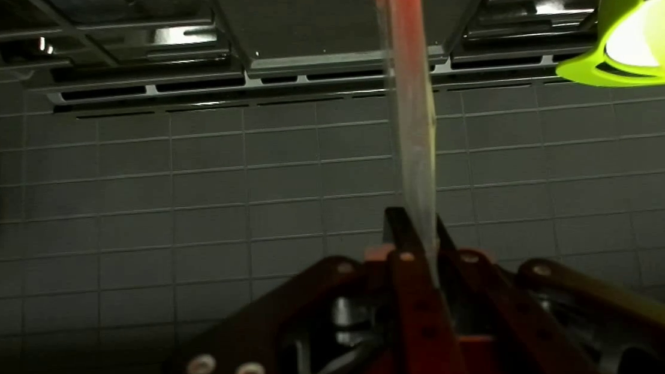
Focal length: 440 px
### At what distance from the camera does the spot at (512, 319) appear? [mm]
Maybe 93 millimeters.

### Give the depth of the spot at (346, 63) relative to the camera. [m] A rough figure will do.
0.50 meters.

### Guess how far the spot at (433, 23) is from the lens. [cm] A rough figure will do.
Its depth is about 43 centimeters.

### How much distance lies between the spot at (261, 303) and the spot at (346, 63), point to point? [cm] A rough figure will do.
Close to 44 centimeters.

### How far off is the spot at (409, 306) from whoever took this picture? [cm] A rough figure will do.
Roughly 10 centimeters from the viewpoint.

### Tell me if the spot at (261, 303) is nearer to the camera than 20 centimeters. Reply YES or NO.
YES

